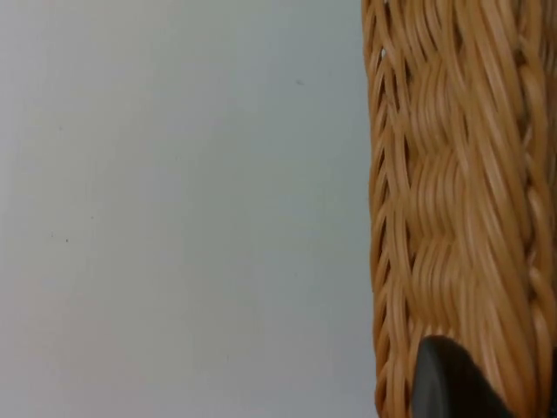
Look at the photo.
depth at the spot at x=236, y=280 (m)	0.31
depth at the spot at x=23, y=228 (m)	0.27
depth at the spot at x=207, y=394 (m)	0.28
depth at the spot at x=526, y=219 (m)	0.12
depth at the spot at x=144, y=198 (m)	0.30
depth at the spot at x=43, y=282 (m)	0.26
